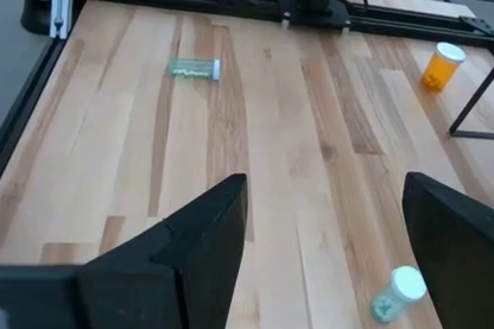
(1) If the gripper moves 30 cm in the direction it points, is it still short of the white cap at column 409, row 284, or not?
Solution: No.
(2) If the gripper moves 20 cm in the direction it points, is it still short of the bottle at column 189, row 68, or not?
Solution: Yes.
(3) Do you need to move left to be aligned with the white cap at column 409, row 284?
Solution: No.
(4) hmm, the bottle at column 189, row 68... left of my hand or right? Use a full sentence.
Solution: To grasp the bottle at column 189, row 68, the jaws have to slide left.
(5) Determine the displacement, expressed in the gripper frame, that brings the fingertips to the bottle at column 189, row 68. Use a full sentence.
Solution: The hand-frame displacement from the fingertips to the bottle at column 189, row 68 is 14.8 cm left, 5.5 cm down and 41.0 cm forward.
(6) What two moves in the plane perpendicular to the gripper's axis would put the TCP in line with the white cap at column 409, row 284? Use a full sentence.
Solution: To line the gripper up with the white cap at column 409, row 284 in its own frame, it should move 8.0 cm right and 16.5 cm down.
